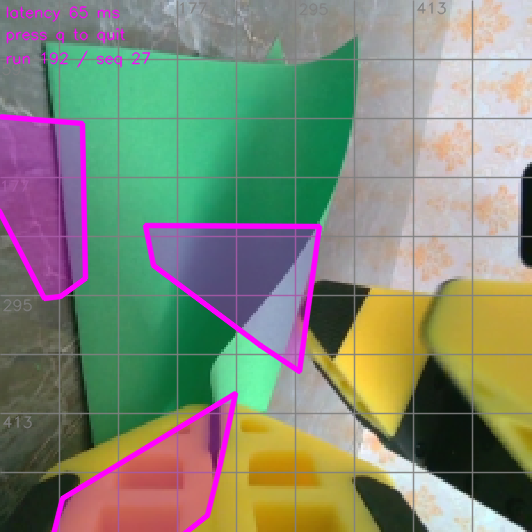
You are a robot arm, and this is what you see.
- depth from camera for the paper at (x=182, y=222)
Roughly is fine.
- 3 inches
